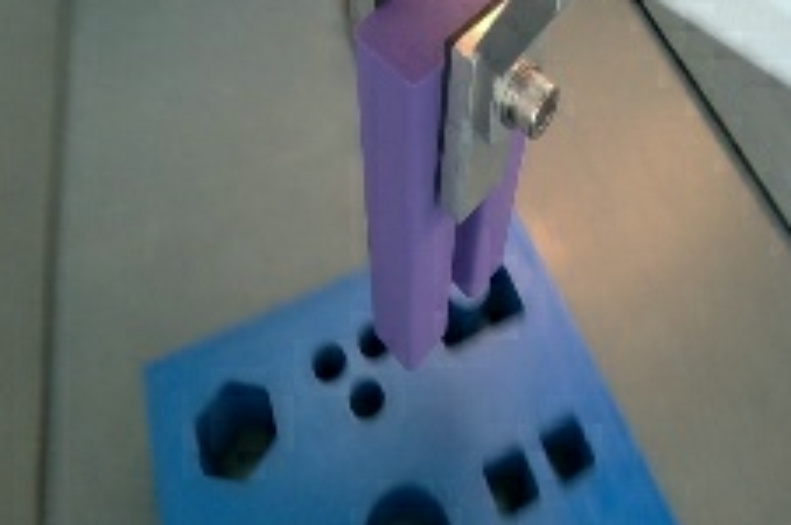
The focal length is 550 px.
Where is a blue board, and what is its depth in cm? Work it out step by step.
Position in the image: (292, 453)
Edge pixels: (161, 520), (640, 464)
Size in pixels = √((640 - 161)² + (520 - 464)²) = 482 px
Physical size ≈ 23.6 cm
Depth = focal length × physical size / size in pixels = 550 × 23.6 / 482 = 26.9 cm
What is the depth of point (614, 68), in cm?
47.8
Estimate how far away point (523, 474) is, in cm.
28.2
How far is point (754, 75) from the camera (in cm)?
43.1
